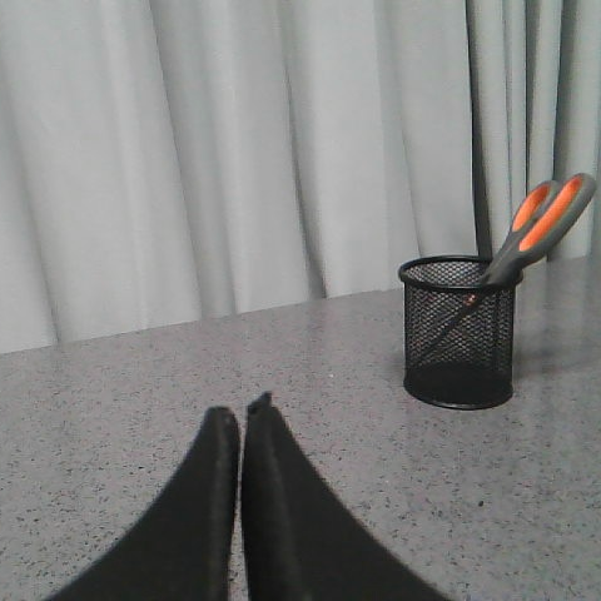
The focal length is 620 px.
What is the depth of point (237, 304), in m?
0.694
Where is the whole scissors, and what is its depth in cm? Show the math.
Pixel: (551, 207)
Edge pixels: (429, 355), (580, 173)
Apparent span = sqrt((580 - 429)^2 + (355 - 173)^2) = 236 px
Actual span: about 16.5 cm
Depth = focal length * actual span / apparent span = 620 * 16.5 / 236 = 43.3 cm
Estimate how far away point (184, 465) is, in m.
0.089
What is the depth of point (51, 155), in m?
0.609
